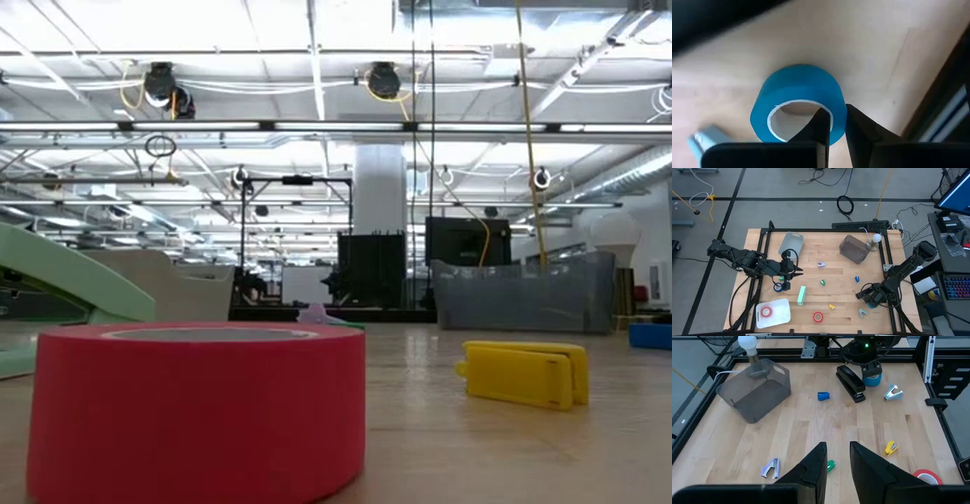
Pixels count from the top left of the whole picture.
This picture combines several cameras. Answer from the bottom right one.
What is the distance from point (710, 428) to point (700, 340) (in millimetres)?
2822

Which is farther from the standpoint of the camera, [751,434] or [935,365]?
[935,365]

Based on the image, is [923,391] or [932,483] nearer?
[932,483]

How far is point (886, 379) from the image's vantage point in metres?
0.592

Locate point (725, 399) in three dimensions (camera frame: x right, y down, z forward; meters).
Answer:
(-0.277, -0.061, 0.491)

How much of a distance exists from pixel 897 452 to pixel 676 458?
0.584m

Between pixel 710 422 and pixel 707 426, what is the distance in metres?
0.014

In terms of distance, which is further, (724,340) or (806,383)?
(724,340)

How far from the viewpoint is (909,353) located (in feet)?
2.122

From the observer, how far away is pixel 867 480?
0.075 meters

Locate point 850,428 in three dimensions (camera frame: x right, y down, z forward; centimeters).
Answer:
(8.5, 2.2, 48.3)

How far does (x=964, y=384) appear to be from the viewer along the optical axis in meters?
0.669

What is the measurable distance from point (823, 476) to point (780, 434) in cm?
42.1

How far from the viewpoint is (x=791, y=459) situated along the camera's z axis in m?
0.437

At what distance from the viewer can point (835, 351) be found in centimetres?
67.5

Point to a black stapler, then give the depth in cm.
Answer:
(850, 381), 52.6 cm

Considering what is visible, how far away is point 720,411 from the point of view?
1.794 feet

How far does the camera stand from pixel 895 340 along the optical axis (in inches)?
15.89
